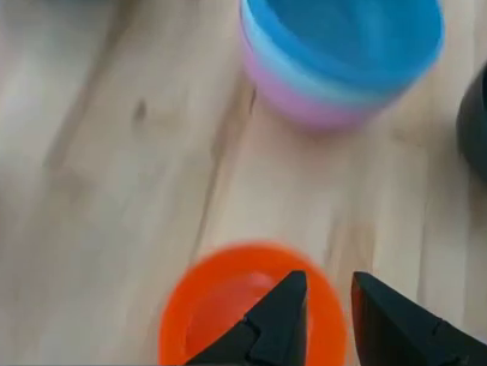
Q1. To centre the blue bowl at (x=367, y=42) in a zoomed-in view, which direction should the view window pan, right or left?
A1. Right

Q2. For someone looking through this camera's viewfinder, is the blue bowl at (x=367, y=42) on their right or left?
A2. Right

